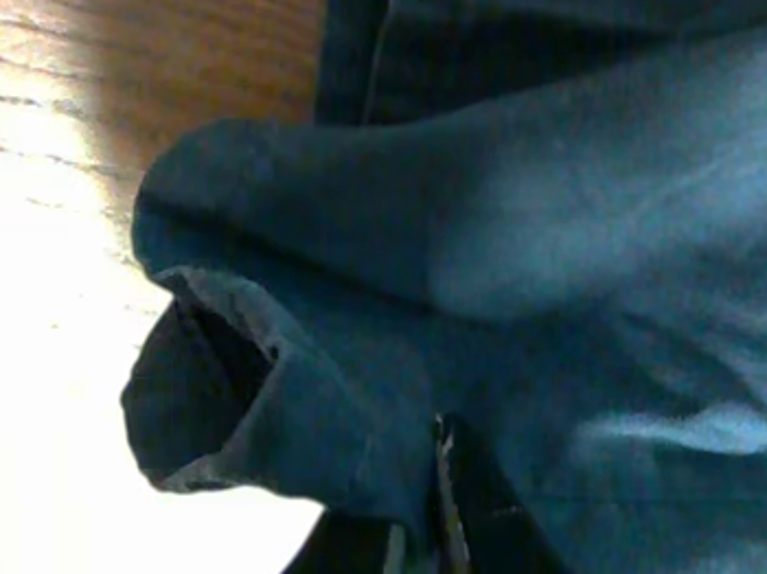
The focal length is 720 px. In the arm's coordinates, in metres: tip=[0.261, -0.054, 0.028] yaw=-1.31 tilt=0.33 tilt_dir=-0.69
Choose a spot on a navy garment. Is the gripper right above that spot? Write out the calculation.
Navy garment: pixel (678, 220)
Where the gripper would land: (368, 340)
Offset right in the image ≈ 0.062 m
Offset up in the image ≈ 0.018 m
Image right, in the arm's axes = (cos(yaw), sin(yaw)) = (cos(-1.31), sin(-1.31)) = (0.258, -0.966)
Image up, in the arm's axes = (-sin(yaw), cos(yaw)) = (0.966, 0.258)
Move = offset right × image right + offset up × image up = 0.062 × (0.258, -0.966) + 0.018 × (0.966, 0.258) = (0.033, -0.055) m
Goal = tip + move = (0.261, -0.054) + (0.033, -0.055) = (0.294, -0.109) m
Length of the move = √(0.033² + (-0.055)²) = 0.064 m
Lined up (within 0.02 m)? 0.064 ≥ 0.02, so no
